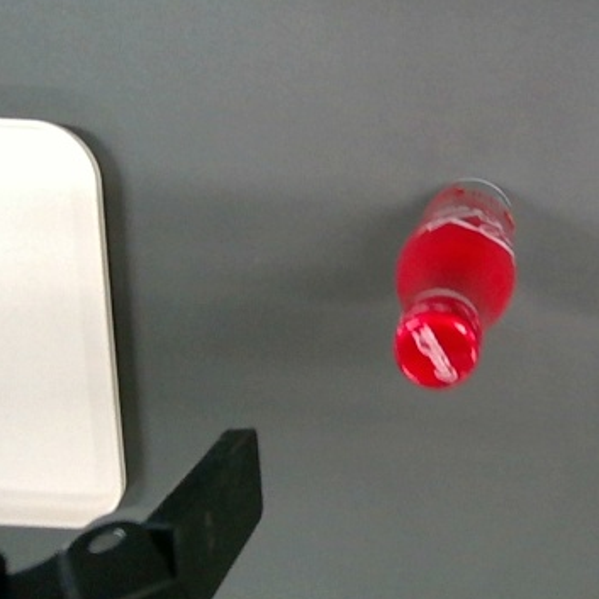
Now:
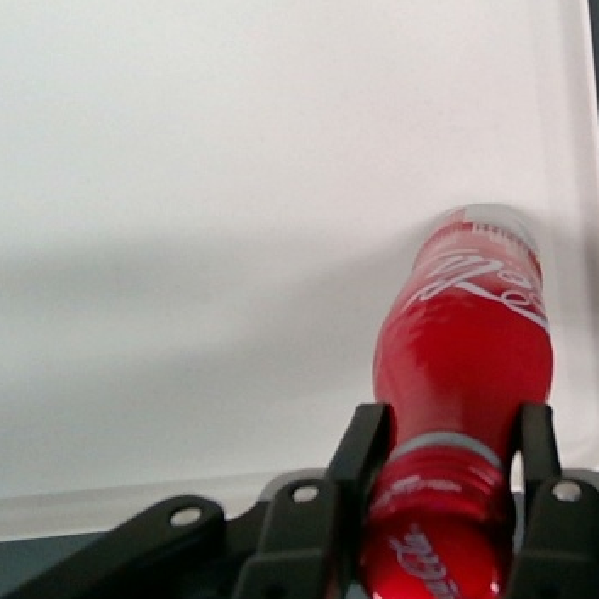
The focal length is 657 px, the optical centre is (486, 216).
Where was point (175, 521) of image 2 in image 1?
on the gripper
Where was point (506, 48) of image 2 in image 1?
[49, 215]
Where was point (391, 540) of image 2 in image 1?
moved
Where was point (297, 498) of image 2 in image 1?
on the gripper
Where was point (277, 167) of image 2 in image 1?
out of view
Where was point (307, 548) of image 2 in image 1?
on the gripper
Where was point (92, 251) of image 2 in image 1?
out of view
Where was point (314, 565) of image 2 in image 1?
on the gripper
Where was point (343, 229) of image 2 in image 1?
out of view
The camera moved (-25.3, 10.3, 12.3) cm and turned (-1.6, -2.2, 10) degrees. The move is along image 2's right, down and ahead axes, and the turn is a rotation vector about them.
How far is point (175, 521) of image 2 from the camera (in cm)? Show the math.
In image 1: it moves with the camera, so can't triangulate
Estimated depth ≈ 10.0 cm
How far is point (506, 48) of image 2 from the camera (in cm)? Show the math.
In image 1: (49, 215)
Lens distortion: small
With the camera's turn undone = (49, 215) rotated by (1.6, 2.2, -10) degrees = (90, 269)
Parallax in x = 90 - 506 = -416 px
Pixels from centre = 90 - 486 = -396 px
Depth = (focal length · move right - pixels from centre · move ahead) / parallax = (657 · (-25.3) - (-396) · 12.3) / (-416) = (-16622.1 - (-4870.8)) / (-416) = -11751.3 / (-416) = 28.2 cm
